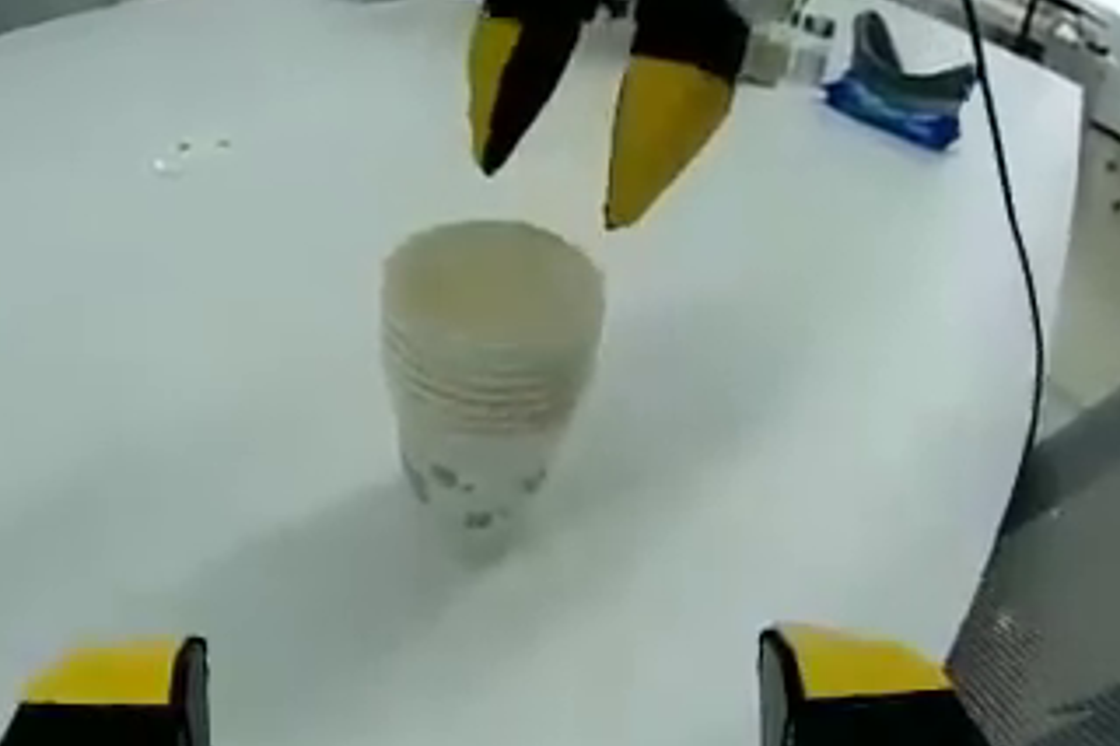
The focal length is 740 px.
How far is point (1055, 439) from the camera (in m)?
0.35
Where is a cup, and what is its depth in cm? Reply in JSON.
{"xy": [488, 299], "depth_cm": 24.6}
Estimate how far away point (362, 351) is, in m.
0.39
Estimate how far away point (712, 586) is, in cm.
28.4
